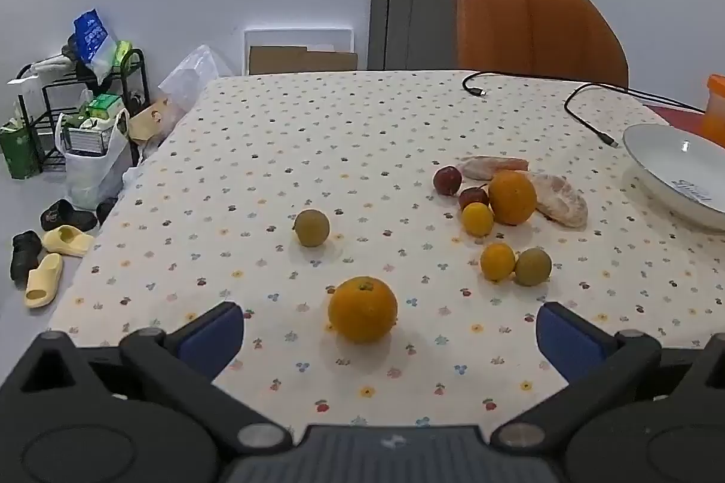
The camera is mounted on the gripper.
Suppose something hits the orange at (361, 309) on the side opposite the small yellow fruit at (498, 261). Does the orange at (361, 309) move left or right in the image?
right

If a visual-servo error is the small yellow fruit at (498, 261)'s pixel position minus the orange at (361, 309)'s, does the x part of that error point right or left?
right

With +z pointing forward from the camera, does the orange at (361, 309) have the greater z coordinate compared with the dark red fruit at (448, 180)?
no

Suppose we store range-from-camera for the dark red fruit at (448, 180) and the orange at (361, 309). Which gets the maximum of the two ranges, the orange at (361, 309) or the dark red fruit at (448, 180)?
the dark red fruit

